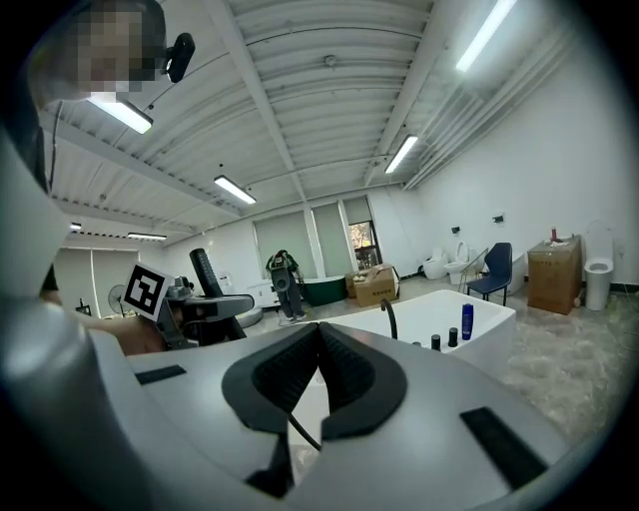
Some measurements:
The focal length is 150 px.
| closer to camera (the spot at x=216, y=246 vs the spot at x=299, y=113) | the spot at x=299, y=113 |
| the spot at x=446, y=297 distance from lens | 3.4 feet |
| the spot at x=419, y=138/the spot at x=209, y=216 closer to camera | the spot at x=419, y=138 |
